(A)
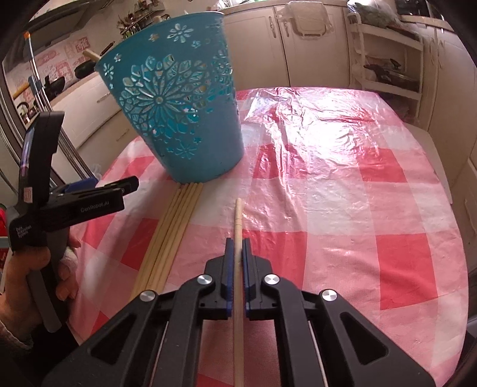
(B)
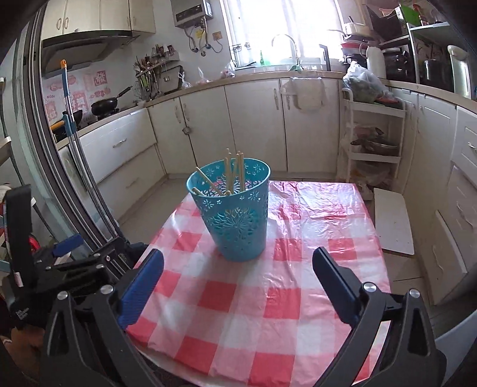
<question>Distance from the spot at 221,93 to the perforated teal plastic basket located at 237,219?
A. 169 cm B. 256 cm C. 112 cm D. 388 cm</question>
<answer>C.</answer>
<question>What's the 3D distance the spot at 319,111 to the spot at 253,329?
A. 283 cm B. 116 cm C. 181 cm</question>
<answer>B.</answer>
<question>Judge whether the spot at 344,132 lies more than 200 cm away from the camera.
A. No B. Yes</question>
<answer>A.</answer>
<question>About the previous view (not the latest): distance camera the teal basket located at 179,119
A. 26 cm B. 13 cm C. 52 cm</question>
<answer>B.</answer>
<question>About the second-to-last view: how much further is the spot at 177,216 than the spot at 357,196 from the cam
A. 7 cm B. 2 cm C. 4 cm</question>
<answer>C.</answer>
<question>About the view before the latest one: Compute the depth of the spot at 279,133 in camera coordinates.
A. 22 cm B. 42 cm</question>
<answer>A.</answer>
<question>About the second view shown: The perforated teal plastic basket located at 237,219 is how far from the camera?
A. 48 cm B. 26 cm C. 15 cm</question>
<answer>B.</answer>
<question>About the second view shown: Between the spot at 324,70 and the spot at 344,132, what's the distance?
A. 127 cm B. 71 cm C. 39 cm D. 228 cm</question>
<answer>B.</answer>
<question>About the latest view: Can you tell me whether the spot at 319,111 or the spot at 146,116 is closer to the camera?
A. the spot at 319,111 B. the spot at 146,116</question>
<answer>A.</answer>
